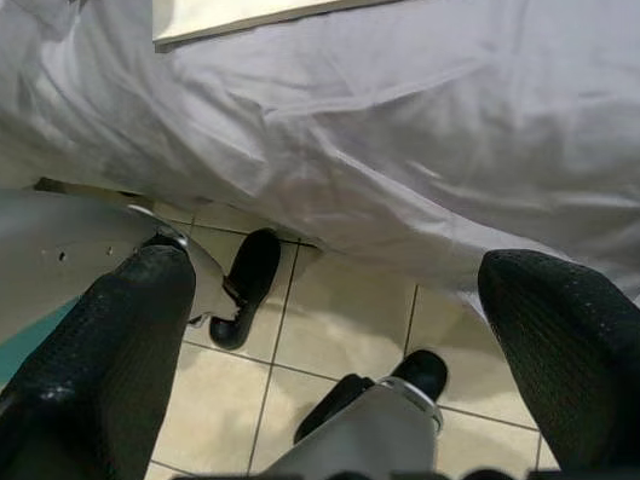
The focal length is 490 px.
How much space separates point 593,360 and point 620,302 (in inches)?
0.41

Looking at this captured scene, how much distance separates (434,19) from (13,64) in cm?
29.5

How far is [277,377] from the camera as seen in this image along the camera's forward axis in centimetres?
72.3

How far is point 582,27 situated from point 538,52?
24mm

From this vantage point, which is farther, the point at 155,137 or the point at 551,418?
the point at 155,137

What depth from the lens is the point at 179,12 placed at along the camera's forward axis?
318mm

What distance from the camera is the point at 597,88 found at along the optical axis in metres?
0.26

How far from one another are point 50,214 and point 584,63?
331 mm

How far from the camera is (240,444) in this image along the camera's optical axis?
2.357 feet

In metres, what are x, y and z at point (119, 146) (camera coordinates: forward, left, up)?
(0.365, 0.152, 0.070)

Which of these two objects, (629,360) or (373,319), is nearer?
(629,360)

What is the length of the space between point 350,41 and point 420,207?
4.72 inches

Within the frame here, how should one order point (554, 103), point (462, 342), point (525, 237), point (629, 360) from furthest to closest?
point (462, 342) → point (525, 237) → point (554, 103) → point (629, 360)

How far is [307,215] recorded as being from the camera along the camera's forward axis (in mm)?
378

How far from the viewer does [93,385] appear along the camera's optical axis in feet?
0.20

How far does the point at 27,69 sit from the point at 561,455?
0.40m

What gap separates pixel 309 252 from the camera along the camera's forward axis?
0.74m

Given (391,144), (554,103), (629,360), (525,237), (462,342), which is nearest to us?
(629,360)

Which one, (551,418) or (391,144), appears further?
(391,144)

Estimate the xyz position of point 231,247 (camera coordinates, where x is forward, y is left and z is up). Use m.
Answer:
(0.778, 0.141, -0.012)

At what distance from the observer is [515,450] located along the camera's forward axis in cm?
62.9

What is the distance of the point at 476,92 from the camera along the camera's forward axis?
0.28 metres

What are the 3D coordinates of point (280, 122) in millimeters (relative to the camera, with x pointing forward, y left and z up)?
(310, 25, 74)
